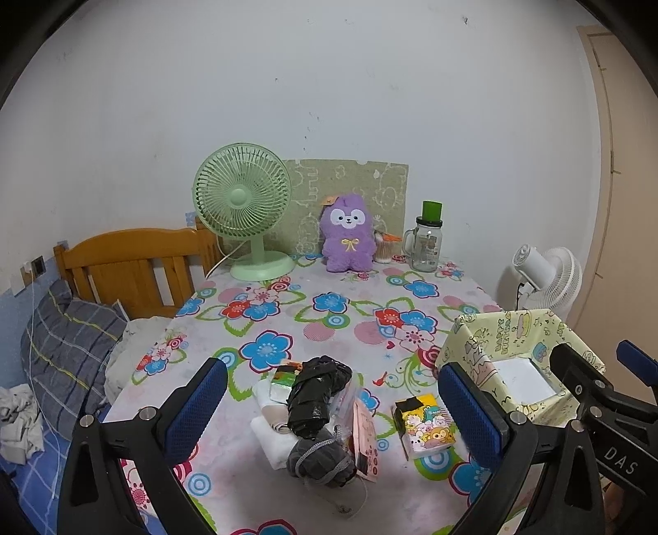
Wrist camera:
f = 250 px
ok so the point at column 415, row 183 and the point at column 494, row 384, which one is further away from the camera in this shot point at column 415, row 183
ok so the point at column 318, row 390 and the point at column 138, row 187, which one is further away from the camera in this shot point at column 138, row 187
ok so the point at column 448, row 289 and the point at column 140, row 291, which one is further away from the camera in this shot point at column 140, row 291
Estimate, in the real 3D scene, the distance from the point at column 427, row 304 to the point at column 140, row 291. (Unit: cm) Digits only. 96.2
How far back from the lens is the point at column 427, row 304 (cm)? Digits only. 50.9
